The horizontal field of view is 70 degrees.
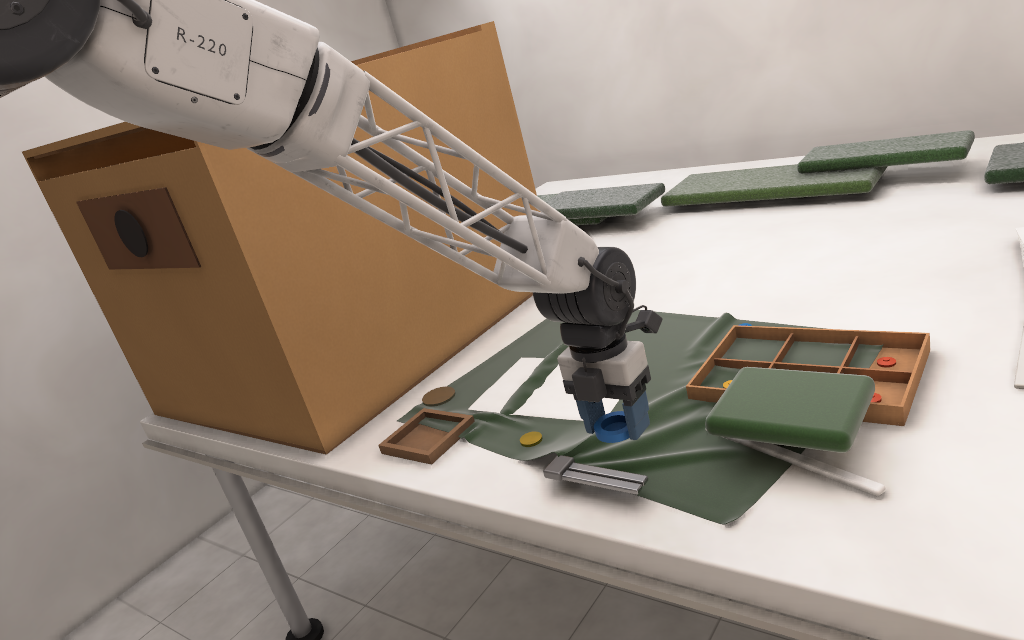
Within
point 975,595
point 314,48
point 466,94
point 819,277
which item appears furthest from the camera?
point 466,94

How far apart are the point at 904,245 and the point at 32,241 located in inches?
89.73

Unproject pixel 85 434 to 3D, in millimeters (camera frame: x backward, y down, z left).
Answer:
(-2248, 353, 1315)

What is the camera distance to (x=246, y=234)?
1.145 meters

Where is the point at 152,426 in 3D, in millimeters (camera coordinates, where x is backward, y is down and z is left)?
(-1618, 236, 798)

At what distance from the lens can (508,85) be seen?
164.8 cm

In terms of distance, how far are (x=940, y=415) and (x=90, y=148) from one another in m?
1.629

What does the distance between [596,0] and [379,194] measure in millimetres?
1640

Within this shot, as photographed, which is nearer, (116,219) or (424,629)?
(116,219)

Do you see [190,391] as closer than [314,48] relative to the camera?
No

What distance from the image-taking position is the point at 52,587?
218.9cm

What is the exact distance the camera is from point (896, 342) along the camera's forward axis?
1.118 meters

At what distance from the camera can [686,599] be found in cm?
84.6

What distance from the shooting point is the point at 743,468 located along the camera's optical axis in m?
0.956

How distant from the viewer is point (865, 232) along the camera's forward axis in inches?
62.25

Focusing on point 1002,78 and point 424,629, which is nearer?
point 424,629

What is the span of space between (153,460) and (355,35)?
183.4 cm

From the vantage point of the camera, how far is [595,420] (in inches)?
36.88

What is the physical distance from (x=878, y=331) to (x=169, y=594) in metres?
2.175

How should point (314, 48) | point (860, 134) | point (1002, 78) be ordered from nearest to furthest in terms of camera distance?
point (314, 48), point (1002, 78), point (860, 134)

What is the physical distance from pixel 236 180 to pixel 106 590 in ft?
5.955

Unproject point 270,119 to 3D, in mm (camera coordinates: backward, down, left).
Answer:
(-499, -137, 165)

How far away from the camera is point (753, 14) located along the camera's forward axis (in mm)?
2333
